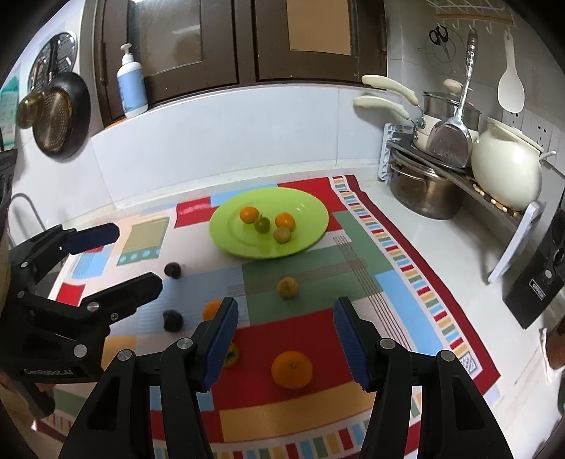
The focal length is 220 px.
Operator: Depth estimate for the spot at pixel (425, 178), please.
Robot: approx. 14.3 inches
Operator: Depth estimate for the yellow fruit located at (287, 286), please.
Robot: approx. 10.7 inches
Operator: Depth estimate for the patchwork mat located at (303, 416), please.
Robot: approx. 6.6 inches
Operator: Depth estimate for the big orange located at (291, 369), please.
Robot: approx. 7.1 inches
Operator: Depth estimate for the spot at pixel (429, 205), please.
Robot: approx. 15.4 inches
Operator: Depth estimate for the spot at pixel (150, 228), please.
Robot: approx. 16.6 inches
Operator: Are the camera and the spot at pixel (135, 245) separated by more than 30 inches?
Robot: no
